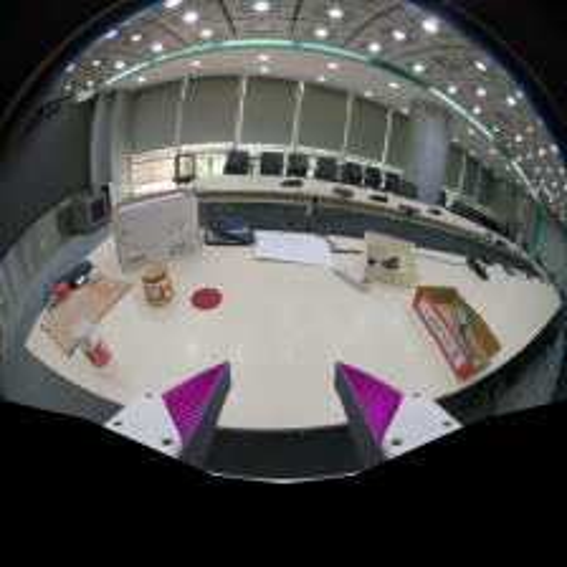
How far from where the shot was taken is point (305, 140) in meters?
4.54

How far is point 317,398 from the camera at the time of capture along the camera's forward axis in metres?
0.38

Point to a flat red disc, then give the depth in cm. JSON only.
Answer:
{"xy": [206, 299], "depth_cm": 58.1}

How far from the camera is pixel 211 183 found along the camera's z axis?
2013mm

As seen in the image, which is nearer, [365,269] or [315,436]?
[365,269]

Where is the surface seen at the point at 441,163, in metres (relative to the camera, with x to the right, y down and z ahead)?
(3.197, -2.426, 3.099)

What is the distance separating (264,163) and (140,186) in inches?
120.31

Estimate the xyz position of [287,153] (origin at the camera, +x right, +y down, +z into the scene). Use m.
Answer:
(0.056, -3.068, 4.622)

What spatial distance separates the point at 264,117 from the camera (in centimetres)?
401.5

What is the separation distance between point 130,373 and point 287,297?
0.46 metres

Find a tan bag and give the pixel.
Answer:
(388, 256)

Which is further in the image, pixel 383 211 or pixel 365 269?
pixel 383 211

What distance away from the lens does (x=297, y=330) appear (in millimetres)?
528

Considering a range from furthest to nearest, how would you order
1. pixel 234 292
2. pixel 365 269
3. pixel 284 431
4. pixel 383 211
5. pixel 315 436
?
1. pixel 383 211
2. pixel 315 436
3. pixel 365 269
4. pixel 234 292
5. pixel 284 431

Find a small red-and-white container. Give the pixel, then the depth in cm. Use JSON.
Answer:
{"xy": [160, 287], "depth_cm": 50.9}

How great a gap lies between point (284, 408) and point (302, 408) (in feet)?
0.11

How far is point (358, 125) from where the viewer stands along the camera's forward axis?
14.641 ft

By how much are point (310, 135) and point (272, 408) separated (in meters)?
5.64

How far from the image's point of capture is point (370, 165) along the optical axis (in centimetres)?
518.4

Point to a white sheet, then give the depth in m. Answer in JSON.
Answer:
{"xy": [294, 249], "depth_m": 0.857}

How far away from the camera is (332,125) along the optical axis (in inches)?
173.37

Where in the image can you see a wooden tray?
(79, 310)
